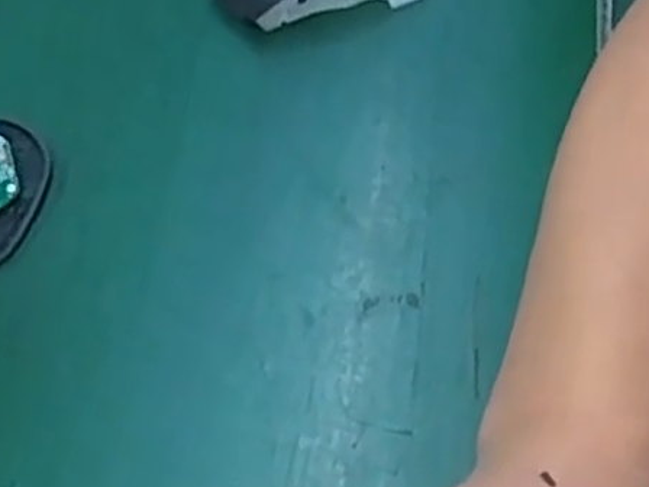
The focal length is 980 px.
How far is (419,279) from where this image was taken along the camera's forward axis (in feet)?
1.273

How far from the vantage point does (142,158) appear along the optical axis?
0.407 meters

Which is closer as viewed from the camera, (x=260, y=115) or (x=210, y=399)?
(x=210, y=399)

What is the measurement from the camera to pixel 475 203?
0.404 metres

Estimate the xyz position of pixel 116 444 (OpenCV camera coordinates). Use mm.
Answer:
(-76, 73, 364)

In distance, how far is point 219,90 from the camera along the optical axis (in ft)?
1.370

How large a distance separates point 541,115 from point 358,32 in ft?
0.295

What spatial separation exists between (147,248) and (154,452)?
0.080 m

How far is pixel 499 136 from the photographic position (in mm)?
421

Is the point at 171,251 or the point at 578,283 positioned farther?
the point at 171,251

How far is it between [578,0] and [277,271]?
0.200 metres

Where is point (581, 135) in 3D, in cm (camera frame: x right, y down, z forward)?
(9.1, -3.8, 34.2)

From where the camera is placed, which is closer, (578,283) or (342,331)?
(578,283)

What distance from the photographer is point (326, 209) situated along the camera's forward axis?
1.316 feet

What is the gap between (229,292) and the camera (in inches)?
15.20

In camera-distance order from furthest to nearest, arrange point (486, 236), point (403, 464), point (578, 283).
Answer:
point (486, 236), point (403, 464), point (578, 283)

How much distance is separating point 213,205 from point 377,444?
116 mm

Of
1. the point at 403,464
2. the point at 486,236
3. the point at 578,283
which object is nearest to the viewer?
the point at 578,283

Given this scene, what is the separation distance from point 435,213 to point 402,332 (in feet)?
0.178

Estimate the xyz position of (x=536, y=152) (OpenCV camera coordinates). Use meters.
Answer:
(0.092, -0.039, 0.418)

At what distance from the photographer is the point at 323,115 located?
41.9 cm

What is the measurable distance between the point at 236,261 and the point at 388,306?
0.063 m

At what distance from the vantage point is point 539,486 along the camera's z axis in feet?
0.890
